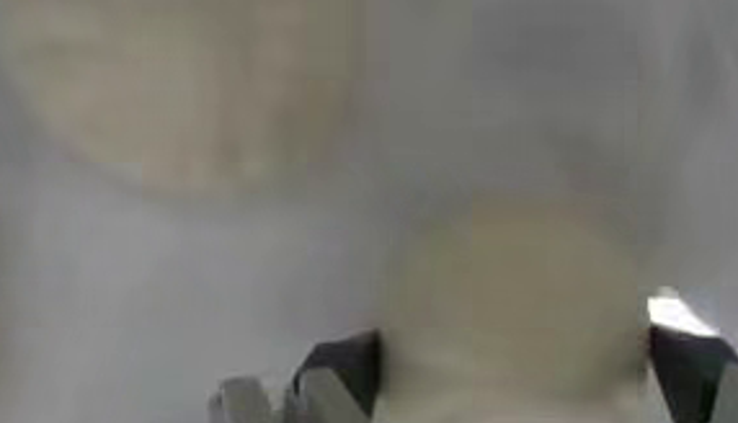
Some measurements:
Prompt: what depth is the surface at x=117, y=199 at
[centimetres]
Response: about 21.0 centimetres

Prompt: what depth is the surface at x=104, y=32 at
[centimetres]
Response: about 20.2 centimetres

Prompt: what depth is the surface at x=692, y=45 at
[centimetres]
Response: about 21.7 centimetres

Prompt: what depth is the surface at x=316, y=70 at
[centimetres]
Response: about 21.3 centimetres

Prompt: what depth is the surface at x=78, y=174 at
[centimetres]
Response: about 20.7 centimetres

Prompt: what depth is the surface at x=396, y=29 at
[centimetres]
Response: about 21.4 centimetres

